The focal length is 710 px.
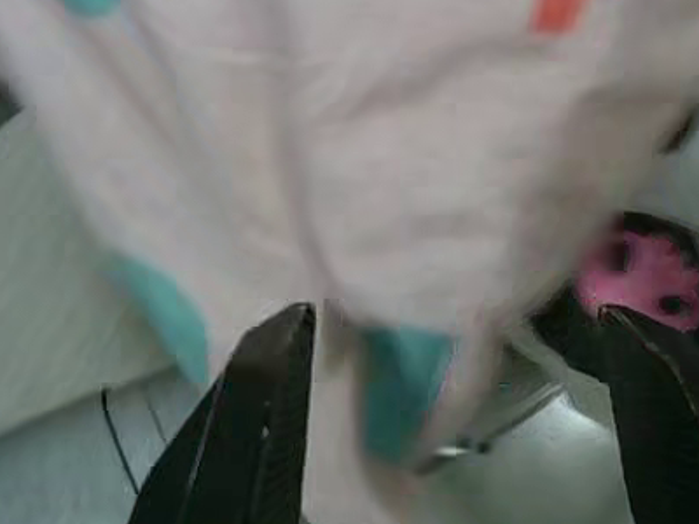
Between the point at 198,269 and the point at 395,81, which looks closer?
the point at 395,81

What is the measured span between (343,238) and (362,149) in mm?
15

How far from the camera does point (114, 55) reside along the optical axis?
13.0 centimetres

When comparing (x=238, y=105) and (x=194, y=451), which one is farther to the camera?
(x=238, y=105)

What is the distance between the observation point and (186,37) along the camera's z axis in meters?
0.104

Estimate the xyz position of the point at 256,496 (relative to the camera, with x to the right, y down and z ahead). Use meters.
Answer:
(-0.010, 0.025, 0.076)

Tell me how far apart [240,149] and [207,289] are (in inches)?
1.78

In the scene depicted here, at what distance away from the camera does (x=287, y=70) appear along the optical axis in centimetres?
9.9

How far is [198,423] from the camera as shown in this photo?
0.085 m

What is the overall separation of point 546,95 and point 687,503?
0.052 meters

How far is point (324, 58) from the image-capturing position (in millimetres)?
95

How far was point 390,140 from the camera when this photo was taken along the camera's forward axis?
0.096m

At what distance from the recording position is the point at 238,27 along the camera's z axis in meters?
0.100

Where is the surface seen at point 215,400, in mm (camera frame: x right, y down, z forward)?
(-16, 17, 88)

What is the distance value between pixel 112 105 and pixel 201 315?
0.046 metres

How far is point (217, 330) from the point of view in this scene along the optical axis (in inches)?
5.93

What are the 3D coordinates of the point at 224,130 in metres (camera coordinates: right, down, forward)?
(-0.019, -0.020, 0.110)

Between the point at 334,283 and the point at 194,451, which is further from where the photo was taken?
the point at 334,283

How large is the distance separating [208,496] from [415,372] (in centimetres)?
5.3

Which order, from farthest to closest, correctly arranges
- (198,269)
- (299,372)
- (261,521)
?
(198,269), (299,372), (261,521)

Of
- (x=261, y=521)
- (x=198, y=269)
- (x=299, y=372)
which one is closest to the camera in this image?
(x=261, y=521)

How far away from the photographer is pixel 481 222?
98 mm
